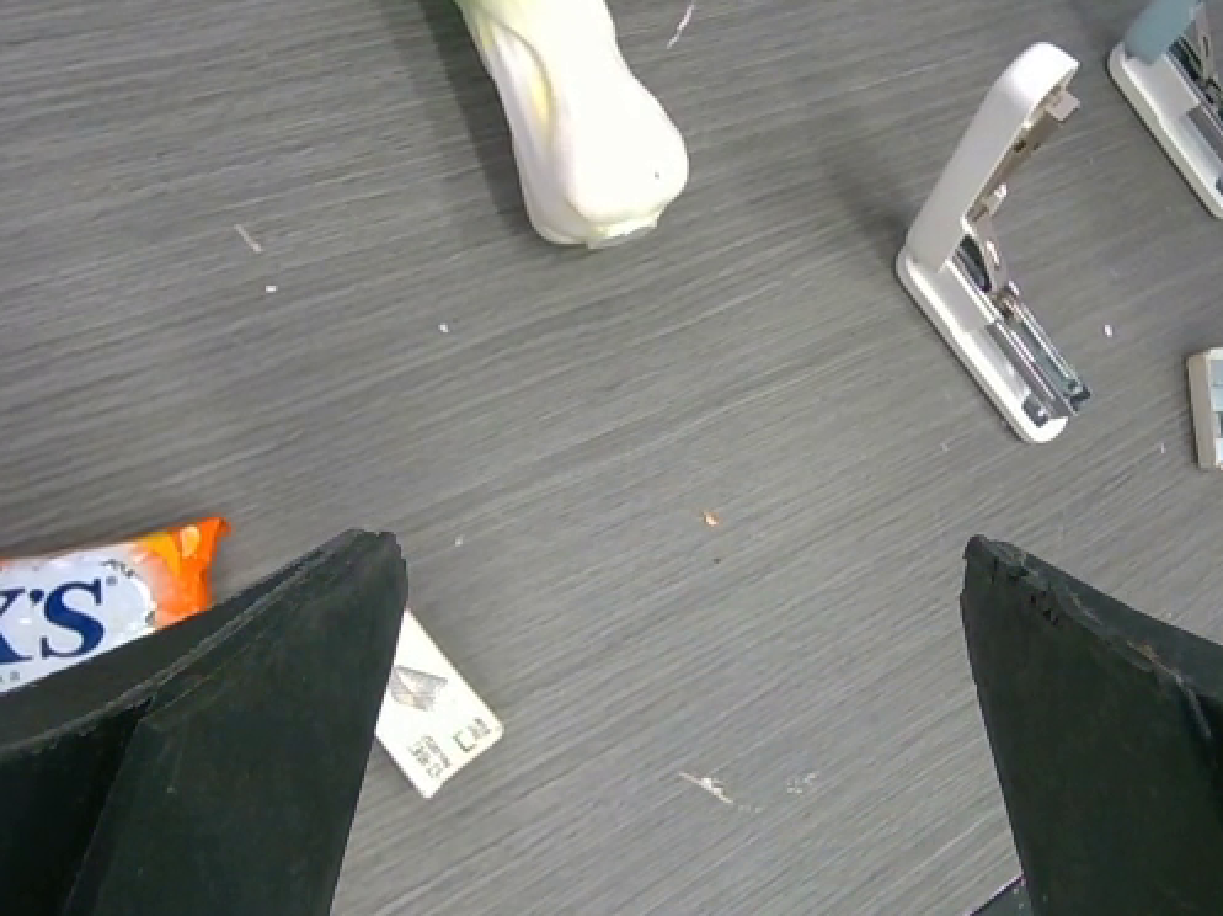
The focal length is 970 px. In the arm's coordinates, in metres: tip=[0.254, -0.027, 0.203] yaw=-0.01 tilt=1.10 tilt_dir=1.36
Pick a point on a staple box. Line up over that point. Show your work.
Staple box: pixel (434, 715)
Where the gripper would land: (475, 588)
Error right in the picture ≈ -0.014 m
Error up in the picture ≈ -0.039 m
Picture right, in the arm's axes = (cos(yaw), sin(yaw)) = (cos(-0.01), sin(-0.01)) = (1.000, -0.010)
Picture up, in the arm's axes = (-sin(yaw), cos(yaw)) = (0.010, 1.000)
Move = error right × picture right + error up × picture up = -0.014 × (1.000, -0.010) + (-0.039) × (0.010, 1.000) = (-0.014, -0.039) m
Goal = tip + move = (0.254, -0.027) + (-0.014, -0.039) = (0.240, -0.066) m
Length of the move = √((-0.014)² + (-0.039)²) = 0.041 m
Lined up to begin with (within 0.02 m)? 0.041 ≥ 0.02, so no
